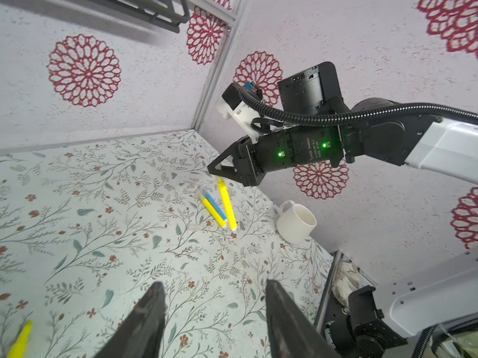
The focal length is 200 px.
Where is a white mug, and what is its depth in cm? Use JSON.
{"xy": [295, 223], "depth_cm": 59.5}
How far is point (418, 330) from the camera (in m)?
0.320
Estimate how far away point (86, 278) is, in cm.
33.8
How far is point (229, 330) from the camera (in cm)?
37.1
